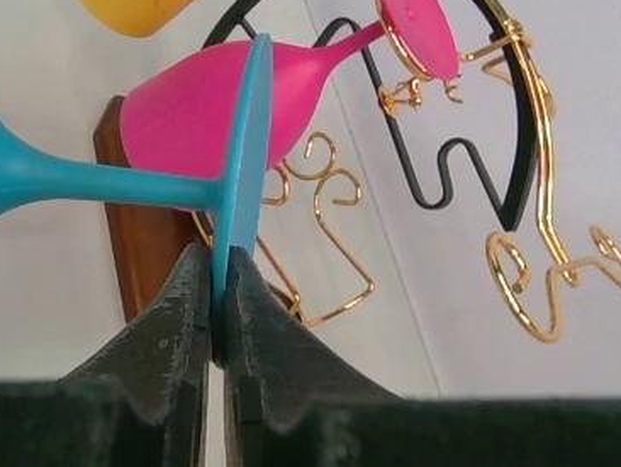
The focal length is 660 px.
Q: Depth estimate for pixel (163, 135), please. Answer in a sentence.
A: The depth of pixel (163, 135) is 34.5 cm.
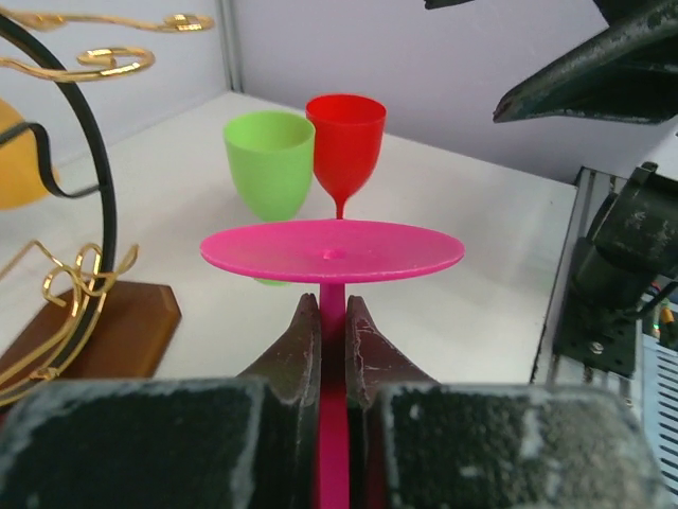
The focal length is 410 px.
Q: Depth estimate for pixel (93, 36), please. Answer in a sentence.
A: The depth of pixel (93, 36) is 63.0 cm.
